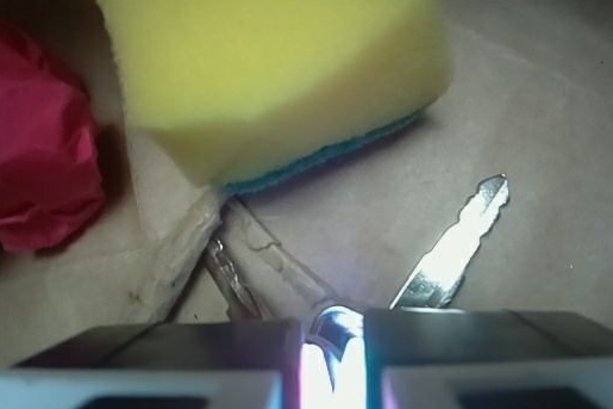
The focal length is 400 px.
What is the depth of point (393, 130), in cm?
8.1
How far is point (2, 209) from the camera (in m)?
0.067
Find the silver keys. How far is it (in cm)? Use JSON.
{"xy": [456, 243], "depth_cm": 7.7}
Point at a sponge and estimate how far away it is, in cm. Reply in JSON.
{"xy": [267, 35], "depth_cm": 5.1}
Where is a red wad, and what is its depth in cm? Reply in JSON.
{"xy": [22, 143], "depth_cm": 6.1}
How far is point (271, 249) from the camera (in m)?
0.080
